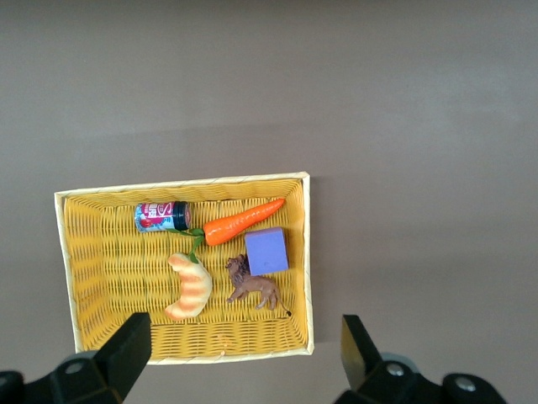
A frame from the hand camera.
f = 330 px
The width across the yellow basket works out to 38.3 cm.
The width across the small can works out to 4.3 cm.
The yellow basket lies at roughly 56.7 cm from the camera.
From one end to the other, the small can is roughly 8.5 cm.
